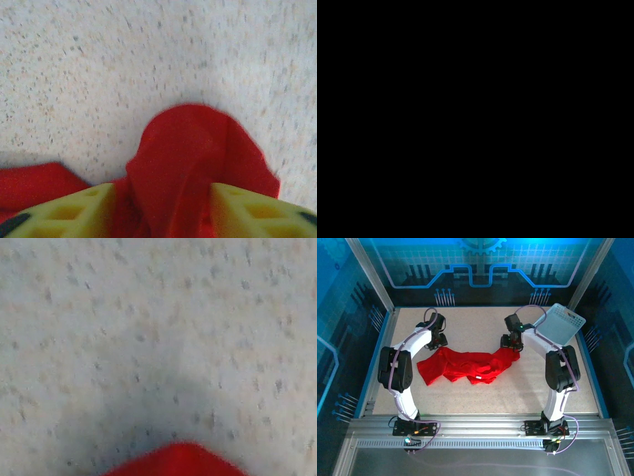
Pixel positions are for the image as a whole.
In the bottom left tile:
Along the camera's viewing axis, the point at (x=230, y=435) is 16 centimeters out.
The distance from the camera to the point at (x=132, y=310) is 16 centimeters.
The image puts the point at (x=96, y=283) at a depth of 16 centimeters.
